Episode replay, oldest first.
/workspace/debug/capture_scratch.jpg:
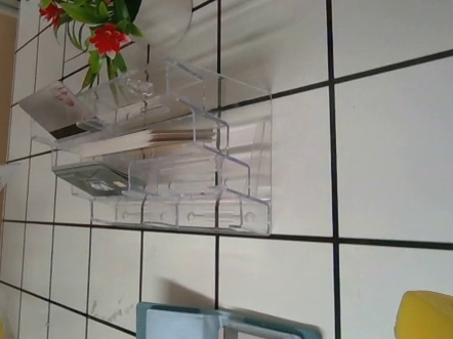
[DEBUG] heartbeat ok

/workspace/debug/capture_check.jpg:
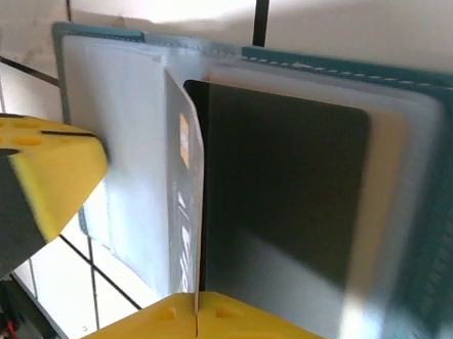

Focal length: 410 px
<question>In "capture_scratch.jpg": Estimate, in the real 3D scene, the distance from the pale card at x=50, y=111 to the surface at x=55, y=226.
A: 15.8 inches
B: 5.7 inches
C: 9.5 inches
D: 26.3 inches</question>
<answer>C</answer>
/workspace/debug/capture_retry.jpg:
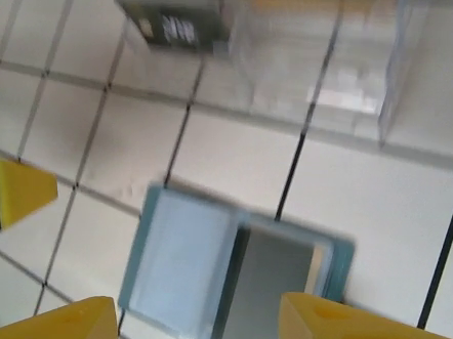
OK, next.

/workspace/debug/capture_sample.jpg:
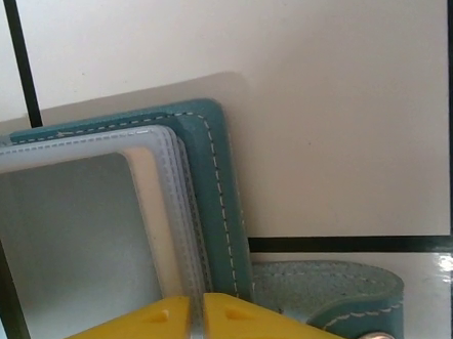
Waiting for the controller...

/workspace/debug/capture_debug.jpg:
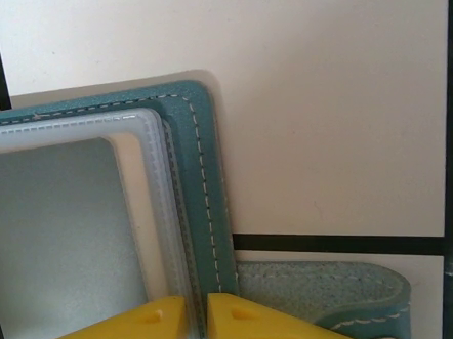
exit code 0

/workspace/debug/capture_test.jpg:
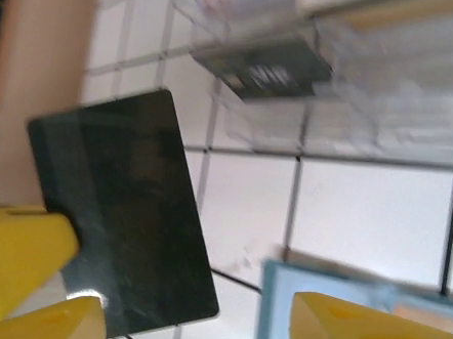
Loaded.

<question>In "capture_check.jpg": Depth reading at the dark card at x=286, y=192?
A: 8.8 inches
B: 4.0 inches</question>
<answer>B</answer>
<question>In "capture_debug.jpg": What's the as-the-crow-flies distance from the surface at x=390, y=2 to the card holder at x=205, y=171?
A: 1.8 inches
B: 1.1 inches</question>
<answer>A</answer>
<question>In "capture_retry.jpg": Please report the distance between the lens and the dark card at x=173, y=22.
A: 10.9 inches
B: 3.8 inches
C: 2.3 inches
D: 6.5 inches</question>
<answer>A</answer>
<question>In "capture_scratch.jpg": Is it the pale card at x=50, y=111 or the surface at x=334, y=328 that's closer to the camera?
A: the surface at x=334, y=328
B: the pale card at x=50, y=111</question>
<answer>A</answer>
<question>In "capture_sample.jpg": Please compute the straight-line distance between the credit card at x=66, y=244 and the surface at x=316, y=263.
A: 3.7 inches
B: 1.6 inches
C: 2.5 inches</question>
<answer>C</answer>
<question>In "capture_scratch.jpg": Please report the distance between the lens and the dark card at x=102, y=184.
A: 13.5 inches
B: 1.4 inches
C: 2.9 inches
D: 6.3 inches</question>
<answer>A</answer>
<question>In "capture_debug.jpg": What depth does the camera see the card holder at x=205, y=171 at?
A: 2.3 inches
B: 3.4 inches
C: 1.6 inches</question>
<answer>B</answer>
